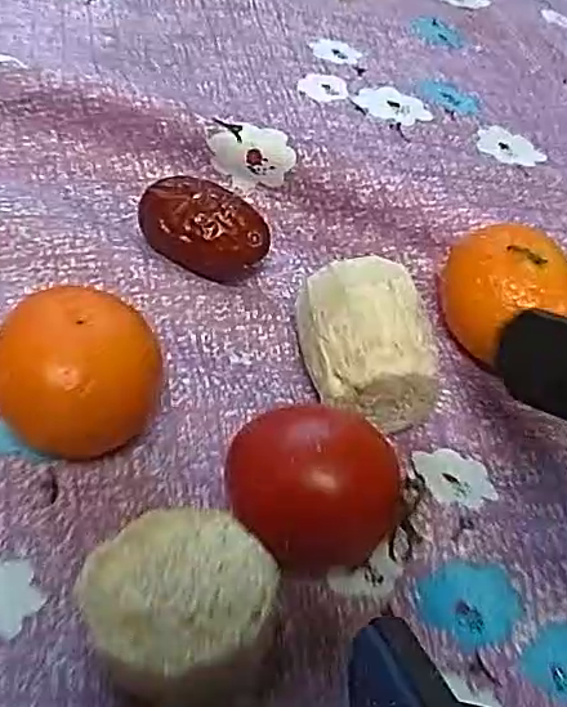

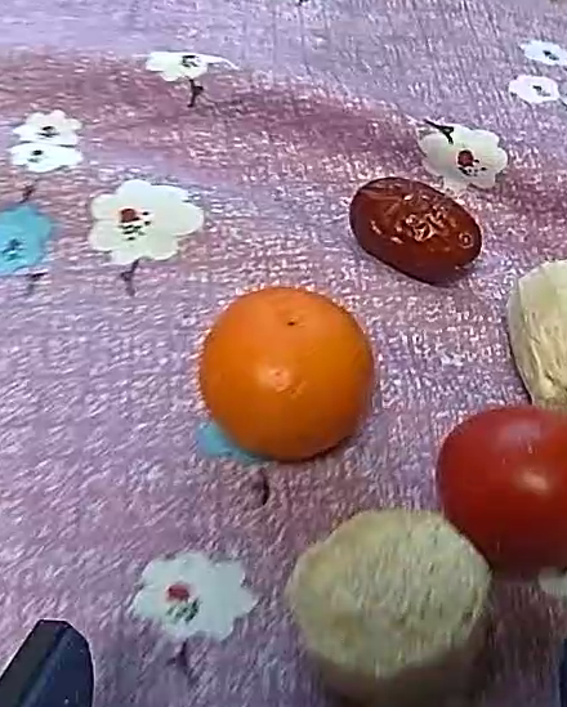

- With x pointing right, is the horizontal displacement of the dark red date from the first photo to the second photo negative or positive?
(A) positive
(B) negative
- A
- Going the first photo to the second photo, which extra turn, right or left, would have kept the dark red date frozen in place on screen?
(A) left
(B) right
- B
